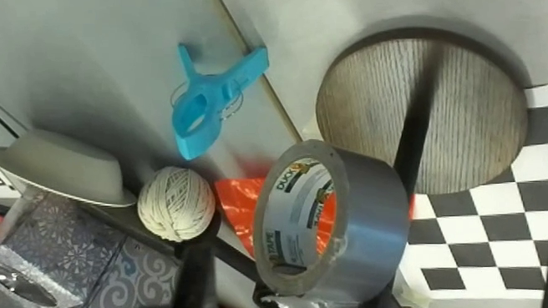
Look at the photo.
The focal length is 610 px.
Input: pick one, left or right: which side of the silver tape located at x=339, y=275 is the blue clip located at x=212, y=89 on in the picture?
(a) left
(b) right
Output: (a)
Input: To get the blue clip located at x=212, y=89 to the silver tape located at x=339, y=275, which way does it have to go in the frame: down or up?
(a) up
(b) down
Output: (b)
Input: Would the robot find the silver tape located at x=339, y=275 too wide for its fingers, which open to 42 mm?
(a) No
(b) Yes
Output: (b)
